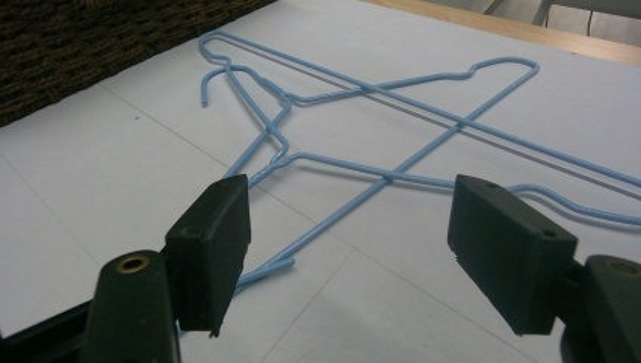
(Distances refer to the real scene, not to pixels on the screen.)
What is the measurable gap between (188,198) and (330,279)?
0.338 ft

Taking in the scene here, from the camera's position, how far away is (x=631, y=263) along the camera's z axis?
0.214 feet

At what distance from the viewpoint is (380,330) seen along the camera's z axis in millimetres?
148

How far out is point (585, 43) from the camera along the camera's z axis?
35.9 cm

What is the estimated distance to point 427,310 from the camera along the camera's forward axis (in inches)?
6.03

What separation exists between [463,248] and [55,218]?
0.227 metres

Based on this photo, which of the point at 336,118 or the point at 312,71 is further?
the point at 312,71

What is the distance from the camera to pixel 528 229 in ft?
0.229

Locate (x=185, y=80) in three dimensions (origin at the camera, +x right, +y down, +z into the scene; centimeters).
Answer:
(-12.3, -9.1, 29.9)

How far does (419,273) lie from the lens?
0.545ft

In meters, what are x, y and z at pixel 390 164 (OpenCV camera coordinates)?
(0.047, -0.011, 0.219)

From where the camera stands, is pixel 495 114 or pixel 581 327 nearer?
pixel 581 327

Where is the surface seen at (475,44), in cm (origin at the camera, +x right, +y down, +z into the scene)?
(15.6, -13.6, 32.7)

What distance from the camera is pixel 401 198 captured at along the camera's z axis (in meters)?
0.199

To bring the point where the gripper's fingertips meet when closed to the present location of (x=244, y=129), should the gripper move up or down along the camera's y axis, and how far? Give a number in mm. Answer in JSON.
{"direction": "up", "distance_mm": 46}

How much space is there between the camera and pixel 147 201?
204 mm

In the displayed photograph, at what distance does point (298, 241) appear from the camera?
7.07 inches

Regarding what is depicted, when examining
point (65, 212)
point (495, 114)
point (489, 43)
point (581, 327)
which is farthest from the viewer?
point (489, 43)

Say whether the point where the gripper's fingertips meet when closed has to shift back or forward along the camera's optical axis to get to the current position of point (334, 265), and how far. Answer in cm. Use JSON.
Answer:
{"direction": "forward", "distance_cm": 5.9}

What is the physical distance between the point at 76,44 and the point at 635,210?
16.42 inches

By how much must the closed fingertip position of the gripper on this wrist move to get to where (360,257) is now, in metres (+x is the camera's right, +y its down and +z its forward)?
(0.013, 0.034, 0.061)

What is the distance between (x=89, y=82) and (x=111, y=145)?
9.8cm

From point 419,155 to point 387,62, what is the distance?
12.7 cm

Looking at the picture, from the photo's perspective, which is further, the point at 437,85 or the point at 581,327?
the point at 437,85

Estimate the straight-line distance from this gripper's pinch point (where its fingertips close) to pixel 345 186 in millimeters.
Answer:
95

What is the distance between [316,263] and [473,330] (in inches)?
3.10

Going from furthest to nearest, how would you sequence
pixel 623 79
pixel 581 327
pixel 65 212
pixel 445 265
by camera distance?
pixel 623 79, pixel 65 212, pixel 445 265, pixel 581 327
